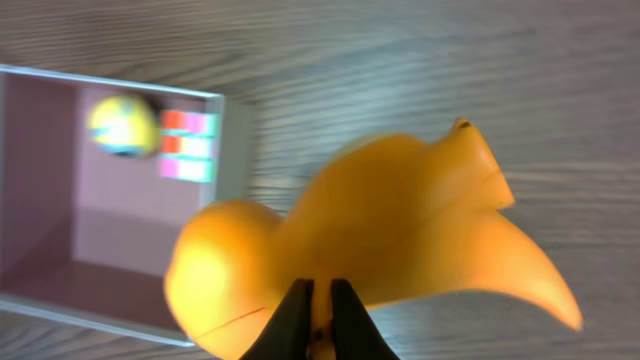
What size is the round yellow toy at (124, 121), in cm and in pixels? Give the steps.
Actual size ≈ 5.2 cm
Opposite edges: (124, 95), (124, 155)
Apparent size = 155 - 95 = 60 px
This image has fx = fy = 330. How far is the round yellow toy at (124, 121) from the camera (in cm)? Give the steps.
Depth = focal length * actual size / apparent size = 330 * 5.2 / 60 = 28.6 cm
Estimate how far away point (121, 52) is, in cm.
32.5
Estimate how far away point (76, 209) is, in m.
0.348
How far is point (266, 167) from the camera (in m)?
0.319
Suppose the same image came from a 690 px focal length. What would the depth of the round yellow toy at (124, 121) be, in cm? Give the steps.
Depth = focal length * actual size / apparent size = 690 * 5.2 / 60 = 59.8 cm
